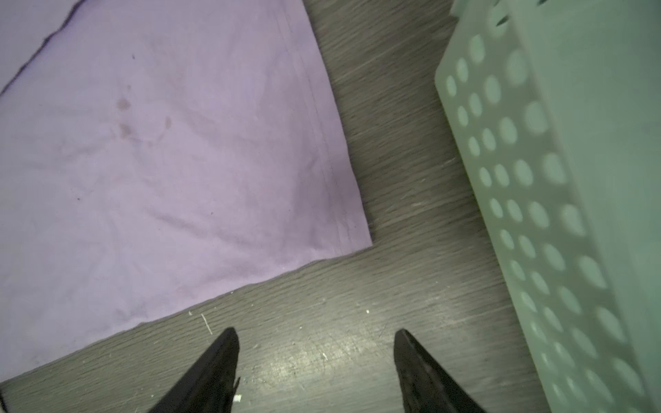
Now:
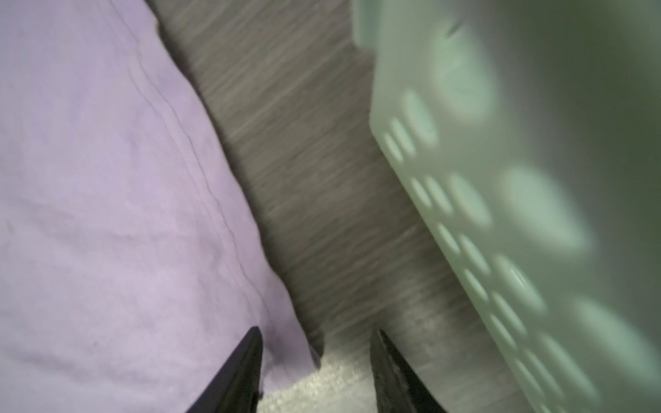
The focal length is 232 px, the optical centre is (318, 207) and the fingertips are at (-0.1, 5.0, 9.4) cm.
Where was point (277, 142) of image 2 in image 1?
[368, 88]
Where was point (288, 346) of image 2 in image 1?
[353, 228]
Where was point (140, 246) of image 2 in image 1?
[259, 148]
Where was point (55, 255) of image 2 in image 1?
[196, 147]
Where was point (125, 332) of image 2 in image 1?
[235, 207]
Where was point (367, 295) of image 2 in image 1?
[413, 201]
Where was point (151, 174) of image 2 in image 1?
[277, 99]
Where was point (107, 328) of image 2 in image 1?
[223, 203]
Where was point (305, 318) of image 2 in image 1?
[367, 212]
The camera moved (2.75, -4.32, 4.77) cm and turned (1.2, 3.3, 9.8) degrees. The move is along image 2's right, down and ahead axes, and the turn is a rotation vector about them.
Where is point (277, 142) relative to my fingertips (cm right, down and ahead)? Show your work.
Same point in image 1: (368, 88)
Lens distortion: small
With the camera's turn undone = (368, 88) rotated by (-1.2, -3.3, -9.8) degrees = (334, 89)
Shift in x = 334 - 277 = 57 px
Pixels from centre = 334 - 318 = 16 px
Depth = (focal length · move right - pixels from centre · move ahead) / shift = (232 · 2.75 - 16 · 4.77) / 57 = (638 - 76.32) / 57 = 561.68 / 57 = 9.9 cm
Right of the camera ≈ -1.7 cm
Down from the camera ≈ -2.6 cm
From the fingertips = (right, down, depth) - fingertips = (-1.7, -2.6, 9.9) - (-0.1, 5.0, 9.4) = (-1.6, -7.6, 0.5) cm
Between the fingers? no
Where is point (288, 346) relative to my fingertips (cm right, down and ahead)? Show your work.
Same point in image 1: (353, 228)
Lens distortion: small
With the camera's turn undone = (353, 228) rotated by (-1.2, -3.3, -9.8) degrees = (343, 228)
Shift in y = 228 - 346 = -118 px
Pixels from centre = 228 - 207 = 21 px
Depth = (focal length · move down - pixels from centre · move ahead) / shift = (232 · (-4.32) - 21 · 4.77) / (-118) = (-1002.24 - 100.17) / (-118) = -1102.41 / (-118) = 9.3 cm
Right of the camera ≈ -1.2 cm
Down from the camera ≈ 5.2 cm
From the fingertips = (right, down, depth) - fingertips = (-1.2, 5.2, 9.3) - (-0.1, 5.0, 9.4) = (-1.1, 0.2, -0.1) cm
Between the fingers? yes
